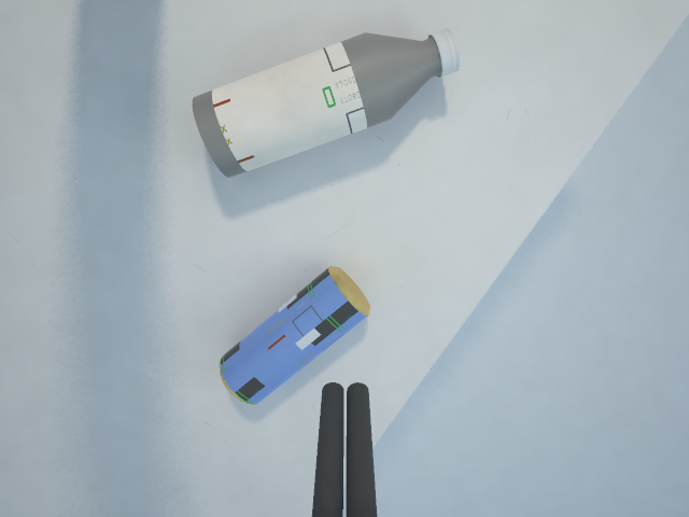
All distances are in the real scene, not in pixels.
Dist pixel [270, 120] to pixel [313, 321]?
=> 0.15 m
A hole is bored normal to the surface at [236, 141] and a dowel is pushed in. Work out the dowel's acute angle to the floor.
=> 71 deg
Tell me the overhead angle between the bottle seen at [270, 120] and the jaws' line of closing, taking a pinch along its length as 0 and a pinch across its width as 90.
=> 20 deg
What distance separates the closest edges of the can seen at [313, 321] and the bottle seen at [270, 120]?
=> 0.10 m
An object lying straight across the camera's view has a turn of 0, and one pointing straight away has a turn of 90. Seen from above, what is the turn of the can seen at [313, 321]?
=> 40 deg
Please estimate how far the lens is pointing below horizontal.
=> 75 deg
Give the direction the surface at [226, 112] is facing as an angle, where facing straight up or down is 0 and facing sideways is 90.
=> 18 deg
